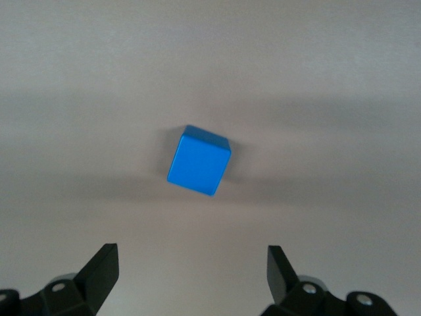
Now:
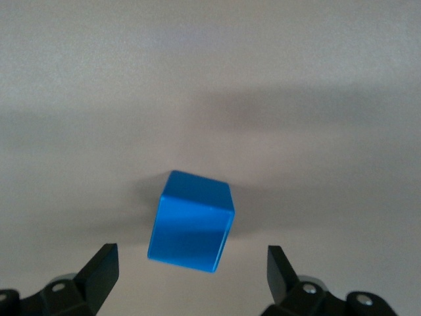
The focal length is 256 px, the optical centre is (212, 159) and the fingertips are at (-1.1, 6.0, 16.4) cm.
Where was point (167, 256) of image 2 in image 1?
[181, 179]
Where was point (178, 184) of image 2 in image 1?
[192, 131]
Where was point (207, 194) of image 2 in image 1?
[213, 140]
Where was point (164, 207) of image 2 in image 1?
[183, 143]
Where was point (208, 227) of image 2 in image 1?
[212, 160]
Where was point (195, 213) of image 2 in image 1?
[204, 149]
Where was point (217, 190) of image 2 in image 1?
[220, 139]
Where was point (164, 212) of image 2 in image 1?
[182, 145]
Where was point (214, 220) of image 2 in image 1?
[216, 156]
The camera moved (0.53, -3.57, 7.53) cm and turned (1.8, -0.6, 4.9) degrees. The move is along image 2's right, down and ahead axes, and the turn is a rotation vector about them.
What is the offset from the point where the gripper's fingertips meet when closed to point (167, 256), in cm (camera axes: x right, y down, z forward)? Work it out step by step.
Same point in image 1: (181, 179)
Lens distortion: small
Corrected for the turn = (181, 179) rotated by (-1.8, 0.6, -4.9) degrees = (186, 190)
Disparity in y = 190 - 256 = -66 px
Pixels from centre = 190 - 159 = 31 px
Depth = (focal length * move down - pixels from centre * move ahead) / disparity = (256 * (-3.57) - 31 * 7.53) / (-66) = (-913.92 - 233.43) / (-66) = -1147.35 / (-66) = 17.4 cm
Right of the camera = (x - centre x) * depth / focal length = (167 - 212) * 17.4 / 256 = -3.1 cm
Down from the camera = (y - centre y) * depth / focal length = (256 - 159) * 17.4 / 256 = 6.6 cm
Offset = (right, down, depth) - fingertips = (-3.1, 6.6, 17.4) - (-1.1, 6.0, 16.4) = (-2.0, 0.6, 1.0) cm
Between the fingers? maybe
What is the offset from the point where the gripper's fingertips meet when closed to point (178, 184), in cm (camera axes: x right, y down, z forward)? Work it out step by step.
Same point in image 1: (192, 131)
Lens distortion: small
Corrected for the turn = (192, 131) rotated by (-1.8, 0.6, -4.9) degrees = (193, 141)
Disparity in y = 141 - 184 = -43 px
Pixels from centre = 141 - 159 = -18 px
Depth = (focal length * move down - pixels from centre * move ahead) / disparity = (256 * (-3.57) - (-18) * 7.53) / (-43) = (-913.92 - (-135.54)) / (-43) = -778.38 / (-43) = 18.1 cm
Right of the camera = (x - centre x) * depth / focal length = (178 - 212) * 18.1 / 256 = -2.4 cm
Down from the camera = (y - centre y) * depth / focal length = (184 - 159) * 18.1 / 256 = 1.8 cm
Offset = (right, down, depth) - fingertips = (-2.4, 1.8, 18.1) - (-1.1, 6.0, 16.4) = (-1.3, -4.2, 1.7) cm
Between the fingers? no
